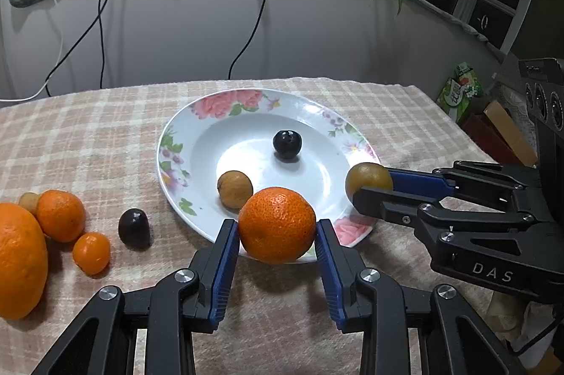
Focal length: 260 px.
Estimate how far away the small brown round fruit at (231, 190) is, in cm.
18.6
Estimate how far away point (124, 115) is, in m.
0.239
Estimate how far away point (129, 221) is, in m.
0.142
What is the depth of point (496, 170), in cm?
14.5
